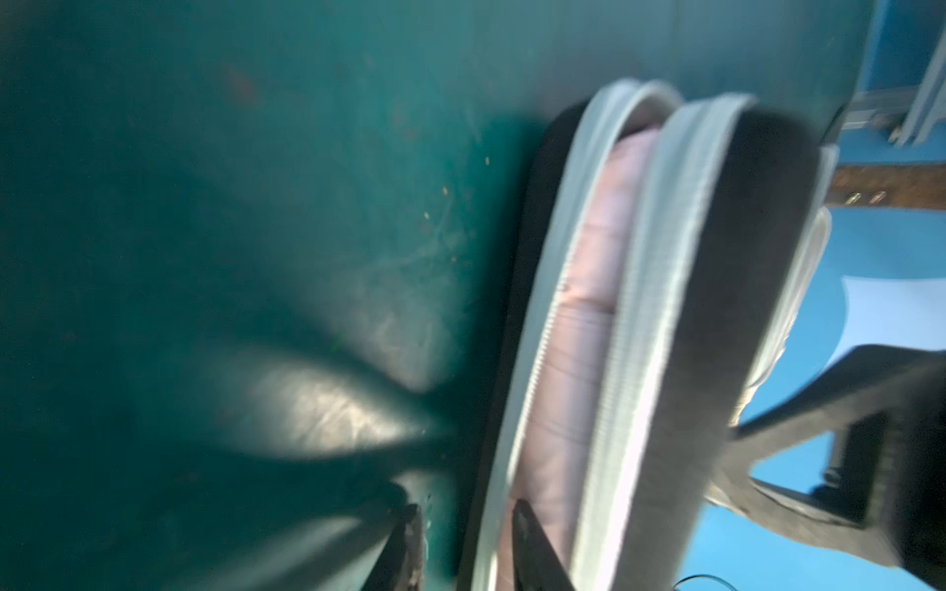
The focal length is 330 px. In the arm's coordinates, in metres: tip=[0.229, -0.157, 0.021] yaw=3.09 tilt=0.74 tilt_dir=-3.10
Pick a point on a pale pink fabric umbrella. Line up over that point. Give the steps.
Pale pink fabric umbrella: pixel (572, 358)
Spot straight below the gripper: (467, 501)
Offset right in the picture ≈ 0.024 m
Offset up in the picture ≈ 0.040 m
Picture right, in the arm's axes = (cos(yaw), sin(yaw)) = (cos(3.09), sin(3.09)) = (-0.999, 0.052)
Picture up, in the arm's axes = (-sin(yaw), cos(yaw)) = (-0.052, -0.999)
Move = offset right × picture right + offset up × picture up = 0.024 × (-0.999, 0.052) + 0.040 × (-0.052, -0.999) = (-0.026, -0.039) m
Target = tip + move = (0.229, -0.157) + (-0.026, -0.039) = (0.203, -0.196) m
Distance to move = √((-0.026)² + (-0.039)²) = 0.047 m
Lined up already (within 0.02 m)? 0.047 ≥ 0.02, so no
